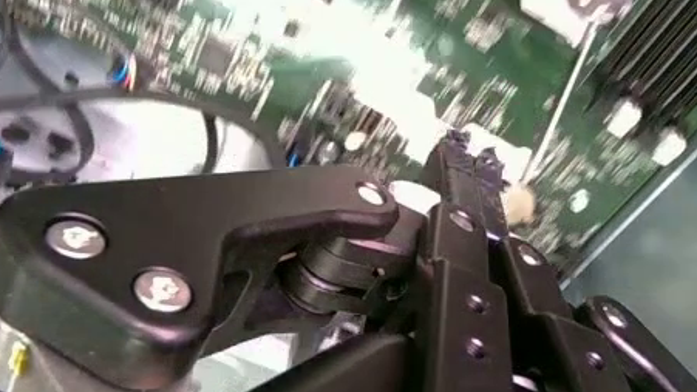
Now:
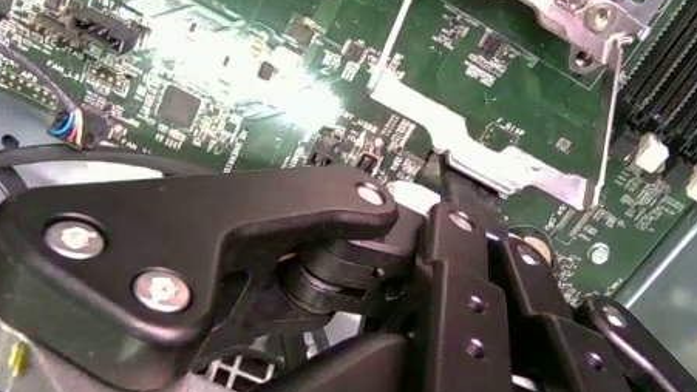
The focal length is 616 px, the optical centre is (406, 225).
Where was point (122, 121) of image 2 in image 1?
[167, 68]
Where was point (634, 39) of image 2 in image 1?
[617, 14]
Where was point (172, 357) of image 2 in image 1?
on the gripper
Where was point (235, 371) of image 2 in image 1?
hidden
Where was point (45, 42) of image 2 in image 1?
out of view
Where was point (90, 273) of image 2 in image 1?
on the gripper
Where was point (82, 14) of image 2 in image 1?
out of view
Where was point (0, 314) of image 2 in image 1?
on the gripper
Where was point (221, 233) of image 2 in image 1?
on the gripper
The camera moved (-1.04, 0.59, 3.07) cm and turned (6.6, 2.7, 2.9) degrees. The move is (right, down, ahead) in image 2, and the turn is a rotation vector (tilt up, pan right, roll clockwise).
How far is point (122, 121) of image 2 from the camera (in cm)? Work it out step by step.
Same point in image 1: (167, 68)
Lens distortion: small
With the camera's turn undone = (167, 68) rotated by (-6.6, -2.7, -2.9) degrees = (133, 152)
Shift in y = 152 - 121 = 31 px
Pixels from centre = 152 - 225 = -73 px
Depth = (focal length · move down - pixels from centre · move ahead) / shift = (616 · 0.59 - (-73) · 3.07) / 31 = (363.44 - (-224.11)) / 31 = 587.55 / 31 = 19.0 cm
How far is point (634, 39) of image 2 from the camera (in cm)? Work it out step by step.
Same point in image 1: (617, 14)
Lens distortion: small
With the camera's turn undone = (617, 14) rotated by (-6.6, -2.7, -2.9) degrees = (570, 84)
Shift in x = 570 - 634 = -64 px
Pixels from centre = 570 - 406 = 164 px
Depth = (focal length · move right - pixels from centre · move ahead) / shift = (616 · (-1.04) - 164 · 3.07) / (-64) = (-640.64 - 503.48) / (-64) = -1144.12 / (-64) = 17.9 cm
